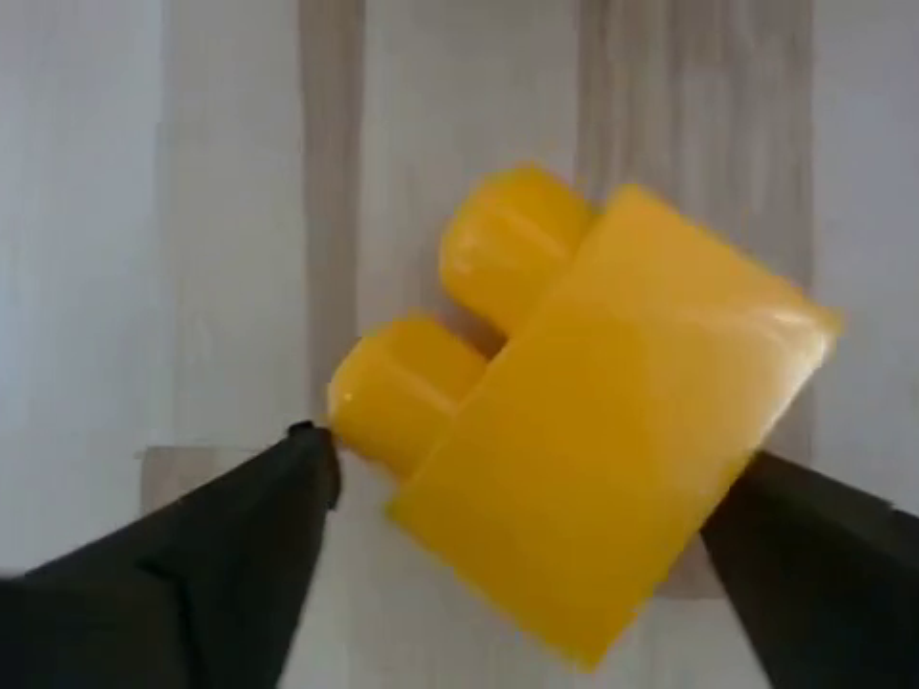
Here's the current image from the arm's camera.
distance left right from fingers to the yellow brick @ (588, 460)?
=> The left/right gap between the gripper fingers and the yellow brick @ (588, 460) measures 0.3 in right.
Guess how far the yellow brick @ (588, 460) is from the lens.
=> From the lens, the yellow brick @ (588, 460) is about 3.3 in away.
